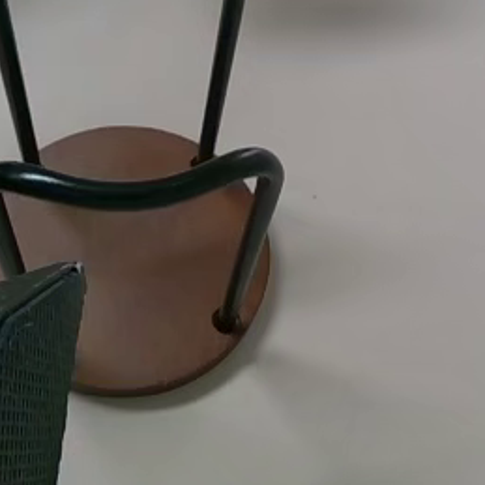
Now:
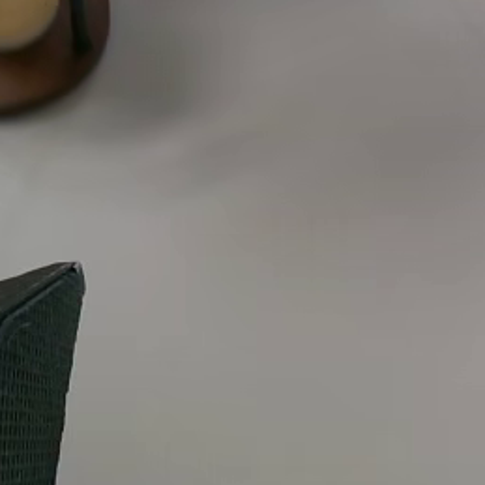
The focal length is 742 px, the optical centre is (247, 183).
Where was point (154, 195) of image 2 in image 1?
[274, 473]
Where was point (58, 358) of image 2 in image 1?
on the gripper
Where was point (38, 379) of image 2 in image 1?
on the gripper
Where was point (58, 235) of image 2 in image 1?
out of view
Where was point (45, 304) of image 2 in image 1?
on the gripper
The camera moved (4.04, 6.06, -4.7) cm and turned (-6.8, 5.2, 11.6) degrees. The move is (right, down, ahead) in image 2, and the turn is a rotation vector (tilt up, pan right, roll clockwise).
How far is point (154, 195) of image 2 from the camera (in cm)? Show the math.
In image 1: (274, 473)
Lens distortion: small
Without the rotation = (274, 473) rotated by (6.8, -5.2, -11.6) degrees = (254, 371)
Disparity in y = 371 - 195 = 176 px
Pixels from centre = 371 - 183 = 188 px
Depth = (focal length × move down - pixels from centre × move ahead) / disparity = (742 × 6.06 - 188 × (-4.7)) / 176 = (4496.52 - (-883.6)) / 176 = 5380.12 / 176 = 30.6 cm
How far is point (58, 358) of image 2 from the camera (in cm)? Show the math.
In image 1: it moves with the camera, so can't triangulate
Estimated depth ≈ 9.4 cm
